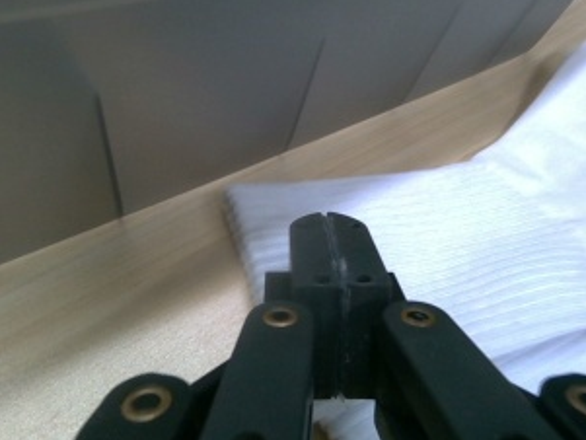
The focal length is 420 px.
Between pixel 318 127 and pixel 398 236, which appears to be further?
pixel 318 127

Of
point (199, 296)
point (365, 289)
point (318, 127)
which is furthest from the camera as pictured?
point (318, 127)

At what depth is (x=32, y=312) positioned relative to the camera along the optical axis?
0.104 metres

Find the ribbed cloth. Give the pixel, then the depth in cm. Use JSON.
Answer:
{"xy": [495, 252], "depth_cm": 12.9}

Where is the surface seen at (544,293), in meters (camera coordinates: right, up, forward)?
(0.071, -0.021, 0.120)

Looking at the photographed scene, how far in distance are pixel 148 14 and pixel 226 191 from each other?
0.068 m

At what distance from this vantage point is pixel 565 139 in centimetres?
18.3

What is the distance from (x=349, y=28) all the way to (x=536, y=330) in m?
0.092

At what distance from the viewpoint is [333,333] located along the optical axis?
7.6cm

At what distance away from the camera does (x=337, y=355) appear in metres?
0.077

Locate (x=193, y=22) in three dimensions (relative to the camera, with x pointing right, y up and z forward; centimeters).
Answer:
(-1.9, 3.8, 8.0)

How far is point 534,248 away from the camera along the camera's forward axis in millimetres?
137

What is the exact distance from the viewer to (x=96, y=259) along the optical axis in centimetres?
11.5

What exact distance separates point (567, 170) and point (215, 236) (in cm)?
14.6

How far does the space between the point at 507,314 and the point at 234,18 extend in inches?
3.88

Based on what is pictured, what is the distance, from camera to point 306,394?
5.4 centimetres

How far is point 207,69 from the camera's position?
0.092 metres

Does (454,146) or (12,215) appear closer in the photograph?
(12,215)
